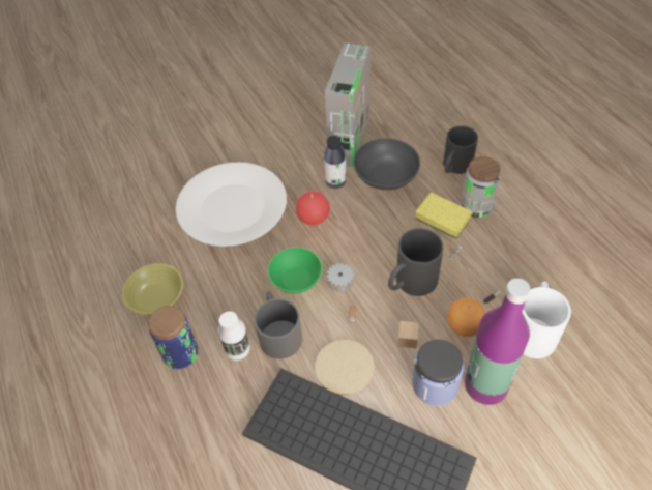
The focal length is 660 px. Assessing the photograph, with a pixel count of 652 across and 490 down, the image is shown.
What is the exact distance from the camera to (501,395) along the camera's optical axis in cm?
108.9

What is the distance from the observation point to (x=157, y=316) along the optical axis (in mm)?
1107

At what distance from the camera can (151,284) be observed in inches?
50.65

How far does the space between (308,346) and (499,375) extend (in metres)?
0.346

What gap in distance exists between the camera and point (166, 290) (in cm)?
127.6

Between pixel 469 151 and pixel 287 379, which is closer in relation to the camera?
pixel 287 379

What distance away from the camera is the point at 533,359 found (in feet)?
3.802

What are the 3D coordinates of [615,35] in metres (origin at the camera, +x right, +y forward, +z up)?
(0.768, 1.710, 0.555)

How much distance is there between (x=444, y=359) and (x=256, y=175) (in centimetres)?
61.0

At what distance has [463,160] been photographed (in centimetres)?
139.8

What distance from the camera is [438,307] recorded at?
48.51 inches

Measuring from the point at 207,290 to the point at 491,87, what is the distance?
859mm

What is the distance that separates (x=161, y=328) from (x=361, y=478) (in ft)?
1.309

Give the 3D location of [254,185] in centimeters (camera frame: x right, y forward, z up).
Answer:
(-15.6, 142.9, 12.8)

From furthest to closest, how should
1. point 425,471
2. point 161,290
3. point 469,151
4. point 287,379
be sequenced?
point 469,151, point 161,290, point 287,379, point 425,471

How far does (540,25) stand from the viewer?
5.740 ft

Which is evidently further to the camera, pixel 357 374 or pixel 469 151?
pixel 469 151
